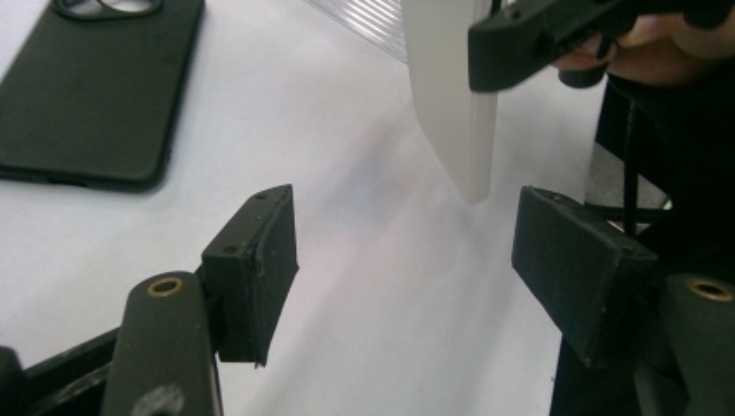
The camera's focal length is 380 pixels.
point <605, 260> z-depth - 7.3 cm
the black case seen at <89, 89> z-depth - 19.2 cm
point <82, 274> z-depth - 15.8 cm
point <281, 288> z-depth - 9.0 cm
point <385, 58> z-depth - 30.3 cm
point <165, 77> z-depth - 21.1 cm
